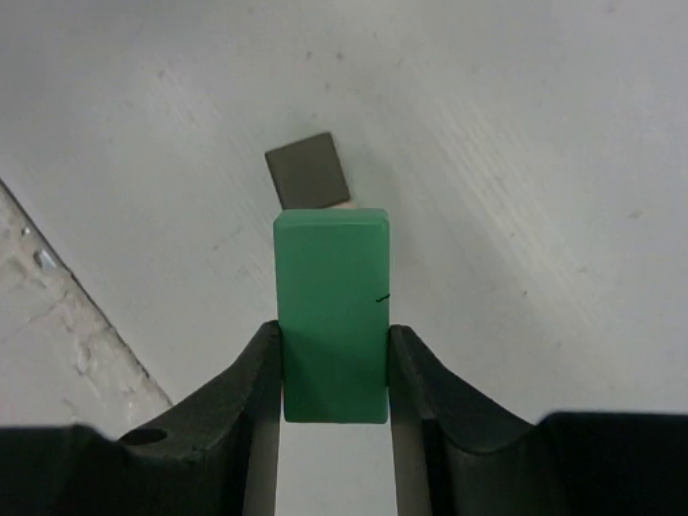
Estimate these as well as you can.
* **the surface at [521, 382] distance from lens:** 28.5cm
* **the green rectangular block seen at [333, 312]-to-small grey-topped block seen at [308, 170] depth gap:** 7.6cm
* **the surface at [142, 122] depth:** 27.6cm
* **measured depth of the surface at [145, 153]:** 27.9cm
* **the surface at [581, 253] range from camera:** 27.2cm
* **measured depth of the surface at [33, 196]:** 28.5cm
